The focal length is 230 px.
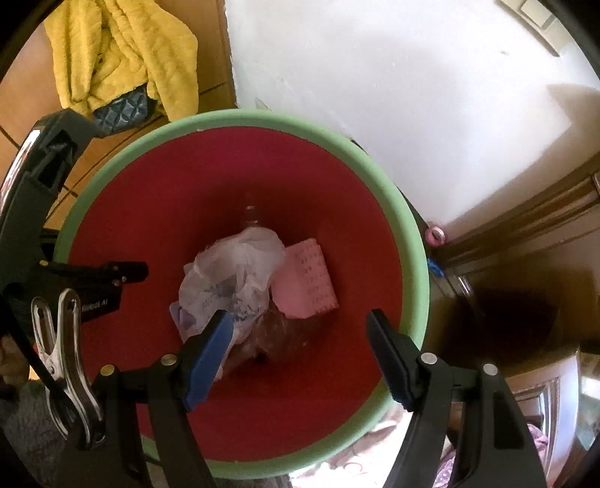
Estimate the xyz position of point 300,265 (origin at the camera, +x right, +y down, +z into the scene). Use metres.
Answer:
(0.002, 0.016, 0.232)

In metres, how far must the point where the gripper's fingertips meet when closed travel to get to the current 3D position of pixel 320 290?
0.102

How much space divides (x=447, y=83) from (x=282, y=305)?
0.363 meters

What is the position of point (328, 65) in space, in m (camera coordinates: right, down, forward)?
(0.060, -0.377, 0.361)

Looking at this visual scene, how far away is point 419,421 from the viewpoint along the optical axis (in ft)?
0.144

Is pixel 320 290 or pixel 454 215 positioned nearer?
pixel 320 290

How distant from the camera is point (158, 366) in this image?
0.064 meters

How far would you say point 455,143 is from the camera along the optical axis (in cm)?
26.6

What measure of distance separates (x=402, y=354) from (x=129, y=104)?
80.9 centimetres

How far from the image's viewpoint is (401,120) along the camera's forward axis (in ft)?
1.071

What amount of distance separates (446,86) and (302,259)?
1.024ft

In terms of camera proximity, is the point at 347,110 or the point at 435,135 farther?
the point at 347,110

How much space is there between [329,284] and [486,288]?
0.334m

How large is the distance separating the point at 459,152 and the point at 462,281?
241 mm

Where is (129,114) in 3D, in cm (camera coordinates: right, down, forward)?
(-51.2, -40.9, 46.8)

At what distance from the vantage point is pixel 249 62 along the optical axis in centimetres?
56.8

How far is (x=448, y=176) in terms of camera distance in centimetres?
31.5

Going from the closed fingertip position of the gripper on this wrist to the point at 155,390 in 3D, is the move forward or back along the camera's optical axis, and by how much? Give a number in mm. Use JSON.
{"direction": "back", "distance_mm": 77}

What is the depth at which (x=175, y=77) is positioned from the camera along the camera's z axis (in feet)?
1.517

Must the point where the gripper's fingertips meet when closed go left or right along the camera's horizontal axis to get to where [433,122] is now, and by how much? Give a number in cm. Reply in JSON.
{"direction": "right", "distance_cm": 20.7}

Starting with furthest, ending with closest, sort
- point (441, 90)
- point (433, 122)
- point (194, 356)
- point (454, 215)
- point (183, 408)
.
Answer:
point (454, 215), point (433, 122), point (441, 90), point (194, 356), point (183, 408)

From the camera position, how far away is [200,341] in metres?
0.082

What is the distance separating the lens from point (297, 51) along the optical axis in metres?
0.391

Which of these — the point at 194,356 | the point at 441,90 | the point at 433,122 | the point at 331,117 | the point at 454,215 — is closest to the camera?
the point at 194,356

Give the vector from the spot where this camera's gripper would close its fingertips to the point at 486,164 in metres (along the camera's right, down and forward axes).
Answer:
(0.269, -0.159, 0.105)

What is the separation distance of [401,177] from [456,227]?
145 mm

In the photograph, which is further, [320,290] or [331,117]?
[331,117]
